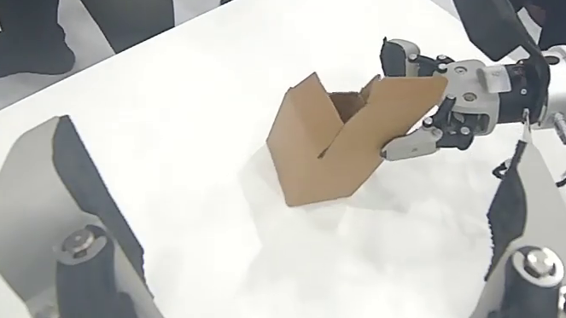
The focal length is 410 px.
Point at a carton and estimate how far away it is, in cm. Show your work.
Pixel: (319, 148)
Endpoints: (300, 82), (381, 156)
Size in pixels = √((381 − 300)² + (156 − 82)²) = 110 px
Actual size ≈ 10.0 cm
Distance = focal length × actual size ÷ size in pixels = 410 × 10.0 ÷ 110 = 37.3 cm
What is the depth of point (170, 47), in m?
0.479
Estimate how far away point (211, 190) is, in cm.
37.8
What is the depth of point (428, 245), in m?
0.436
